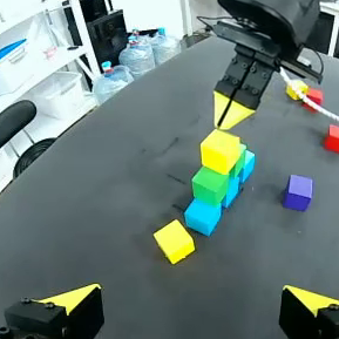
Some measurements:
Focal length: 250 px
Jaw opening for the yellow cube at <174, 243>? Answer in cm. Round it. Reply in plain English. Answer: The yellow cube at <174, 243> is approximately 3 centimetres in width.
